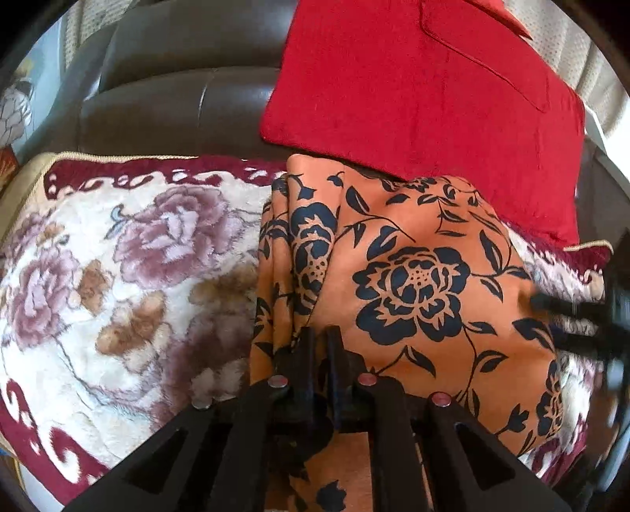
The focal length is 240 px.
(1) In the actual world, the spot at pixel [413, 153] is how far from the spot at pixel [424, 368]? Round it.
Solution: 14 inches.
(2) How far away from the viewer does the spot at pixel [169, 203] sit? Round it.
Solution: 9 inches.
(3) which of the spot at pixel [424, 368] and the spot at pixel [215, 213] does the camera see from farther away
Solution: The spot at pixel [215, 213].
